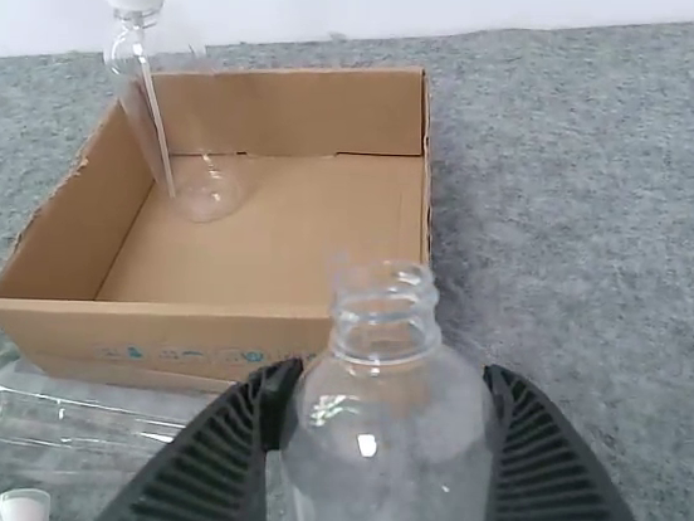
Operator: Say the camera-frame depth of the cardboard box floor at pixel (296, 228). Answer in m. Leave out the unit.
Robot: 0.297
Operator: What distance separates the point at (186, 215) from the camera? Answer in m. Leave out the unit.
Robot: 0.308
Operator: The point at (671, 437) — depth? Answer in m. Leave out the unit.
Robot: 0.212
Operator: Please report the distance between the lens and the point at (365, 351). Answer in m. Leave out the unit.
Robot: 0.114
